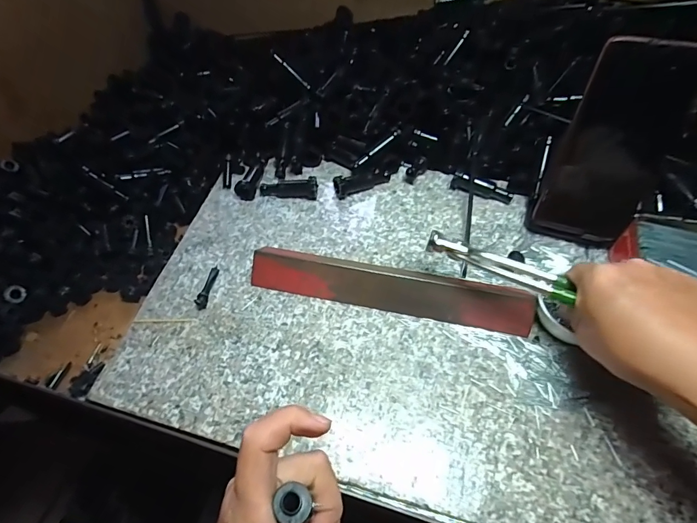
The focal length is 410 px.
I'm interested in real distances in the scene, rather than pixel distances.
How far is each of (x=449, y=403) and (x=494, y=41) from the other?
42.2 cm

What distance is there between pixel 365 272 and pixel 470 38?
338 millimetres

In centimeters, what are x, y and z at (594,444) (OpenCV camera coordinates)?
(18.6, 13.9, 32.7)

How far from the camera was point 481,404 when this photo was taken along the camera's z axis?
34.2 cm

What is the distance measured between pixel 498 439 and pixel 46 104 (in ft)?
2.253

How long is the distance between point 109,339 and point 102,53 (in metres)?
0.488

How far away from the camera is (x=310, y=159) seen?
0.503m

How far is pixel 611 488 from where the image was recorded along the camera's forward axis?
1.016 feet

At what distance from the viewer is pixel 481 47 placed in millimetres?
507

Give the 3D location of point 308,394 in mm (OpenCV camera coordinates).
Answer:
(-35, 112, 342)

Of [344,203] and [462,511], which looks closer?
[462,511]

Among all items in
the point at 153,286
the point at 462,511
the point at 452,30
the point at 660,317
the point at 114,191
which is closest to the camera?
the point at 660,317

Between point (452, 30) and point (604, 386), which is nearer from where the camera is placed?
point (604, 386)

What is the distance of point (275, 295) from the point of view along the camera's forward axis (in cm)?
40.0

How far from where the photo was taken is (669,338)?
25.8 centimetres

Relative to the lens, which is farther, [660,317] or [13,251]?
[13,251]

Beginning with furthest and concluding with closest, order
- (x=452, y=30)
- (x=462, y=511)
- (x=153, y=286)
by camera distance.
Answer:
(x=452, y=30), (x=153, y=286), (x=462, y=511)

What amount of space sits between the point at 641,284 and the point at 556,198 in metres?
0.257

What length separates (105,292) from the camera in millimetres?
427

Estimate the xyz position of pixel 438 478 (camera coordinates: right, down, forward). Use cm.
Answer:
(6.6, 16.1, 30.8)

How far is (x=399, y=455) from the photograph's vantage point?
1.040 ft

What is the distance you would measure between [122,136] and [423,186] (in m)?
0.387

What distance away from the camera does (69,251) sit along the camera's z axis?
0.431 metres
